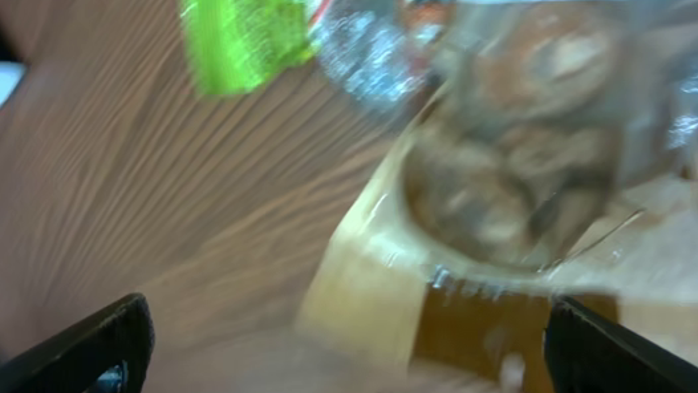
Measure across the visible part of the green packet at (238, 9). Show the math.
Real size ≈ 5.5 cm
Opposite edges: (182, 9), (304, 9)
Apparent size = 304 − 182 = 122 px
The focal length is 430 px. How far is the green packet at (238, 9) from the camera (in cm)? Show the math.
Distance = focal length × real size ÷ apparent size = 430 × 5.5 ÷ 122 = 19.4 cm
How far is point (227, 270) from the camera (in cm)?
34.3
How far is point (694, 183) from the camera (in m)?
0.181
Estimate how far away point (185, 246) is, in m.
0.357
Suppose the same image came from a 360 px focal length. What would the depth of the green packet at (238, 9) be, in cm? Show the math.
Distance = focal length × real size ÷ apparent size = 360 × 5.5 ÷ 122 = 16.2 cm
